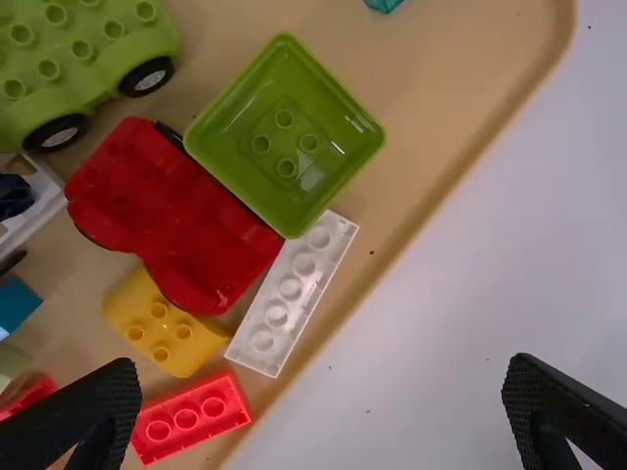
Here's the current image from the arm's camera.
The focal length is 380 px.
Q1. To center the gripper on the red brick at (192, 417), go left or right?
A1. Left.

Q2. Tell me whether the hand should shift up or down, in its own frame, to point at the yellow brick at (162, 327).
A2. Down.

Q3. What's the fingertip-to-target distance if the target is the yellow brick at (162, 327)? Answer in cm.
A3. 12.6 cm.

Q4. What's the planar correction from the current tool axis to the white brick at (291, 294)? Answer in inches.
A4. 0.7 in to the left, then 1.8 in down.

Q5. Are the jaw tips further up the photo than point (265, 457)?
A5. Yes.

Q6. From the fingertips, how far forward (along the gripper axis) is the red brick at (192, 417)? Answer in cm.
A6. 7.7 cm.

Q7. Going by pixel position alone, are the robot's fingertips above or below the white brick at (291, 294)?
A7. Below.

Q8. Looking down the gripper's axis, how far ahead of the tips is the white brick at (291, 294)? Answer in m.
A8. 0.102 m.

